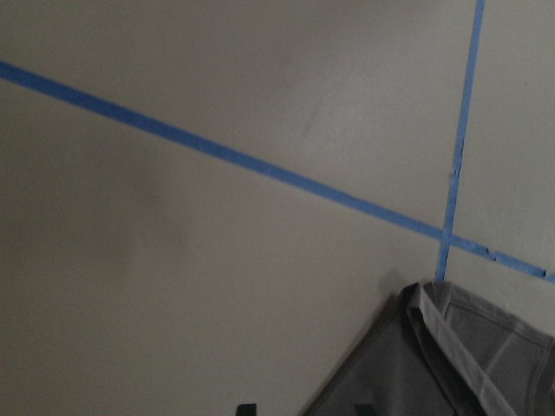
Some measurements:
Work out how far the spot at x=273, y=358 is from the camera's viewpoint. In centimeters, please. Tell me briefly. In this image, the depth of the spot at x=273, y=358 is roughly 27.3 centimeters.
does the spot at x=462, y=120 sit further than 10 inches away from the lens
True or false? true
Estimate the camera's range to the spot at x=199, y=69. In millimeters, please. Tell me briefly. In camera coordinates, the spot at x=199, y=69 has a depth of 280 millimeters.
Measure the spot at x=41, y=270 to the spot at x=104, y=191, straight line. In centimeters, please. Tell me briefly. Between the spot at x=41, y=270 and the spot at x=104, y=191, the distance is 5.7 centimeters.
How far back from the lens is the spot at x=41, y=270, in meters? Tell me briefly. From the viewpoint of this photo, the spot at x=41, y=270 is 0.229 meters away.
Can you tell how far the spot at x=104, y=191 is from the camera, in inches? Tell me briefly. The spot at x=104, y=191 lies at roughly 9.7 inches from the camera.
